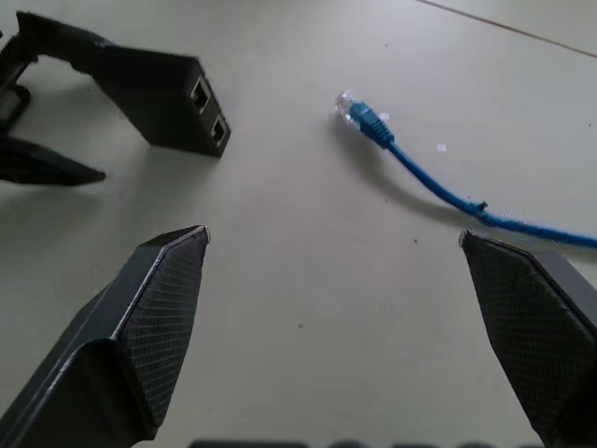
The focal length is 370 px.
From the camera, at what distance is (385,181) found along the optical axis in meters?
0.19

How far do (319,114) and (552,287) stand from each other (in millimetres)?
170

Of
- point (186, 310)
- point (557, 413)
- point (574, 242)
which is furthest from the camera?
point (574, 242)

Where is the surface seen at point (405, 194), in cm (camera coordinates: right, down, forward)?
(5.6, -1.5, 18.6)

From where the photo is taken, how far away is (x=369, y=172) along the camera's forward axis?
0.20 metres

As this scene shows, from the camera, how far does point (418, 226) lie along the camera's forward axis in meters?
0.18

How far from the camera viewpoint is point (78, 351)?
2.16 inches

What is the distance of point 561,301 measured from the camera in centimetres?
6.4

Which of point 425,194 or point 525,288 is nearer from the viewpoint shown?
point 525,288

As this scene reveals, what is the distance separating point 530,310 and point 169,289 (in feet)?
0.24

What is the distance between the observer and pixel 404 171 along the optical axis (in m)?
0.19

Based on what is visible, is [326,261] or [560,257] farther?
[326,261]

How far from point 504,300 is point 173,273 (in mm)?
73

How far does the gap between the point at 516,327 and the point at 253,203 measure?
0.462 ft

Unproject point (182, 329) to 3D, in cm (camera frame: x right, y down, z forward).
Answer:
(-2.5, 2.4, 8.2)

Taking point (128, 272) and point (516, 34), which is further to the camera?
point (516, 34)

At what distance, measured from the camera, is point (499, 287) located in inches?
3.27

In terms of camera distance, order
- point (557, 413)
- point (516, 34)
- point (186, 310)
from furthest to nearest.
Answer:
point (516, 34) > point (186, 310) > point (557, 413)

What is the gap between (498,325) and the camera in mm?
83

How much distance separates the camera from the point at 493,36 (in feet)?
0.79

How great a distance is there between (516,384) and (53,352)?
0.09 meters

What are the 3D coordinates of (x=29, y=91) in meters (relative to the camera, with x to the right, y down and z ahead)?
(-0.178, -0.089, 0.246)

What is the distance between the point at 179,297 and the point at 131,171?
6.24 inches
